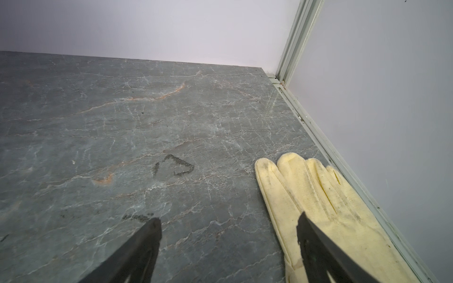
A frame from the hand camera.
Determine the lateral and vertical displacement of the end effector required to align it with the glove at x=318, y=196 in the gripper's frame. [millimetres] Right by 111 mm, then down by 60 mm
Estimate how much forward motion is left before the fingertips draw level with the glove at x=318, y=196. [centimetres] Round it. 8 cm
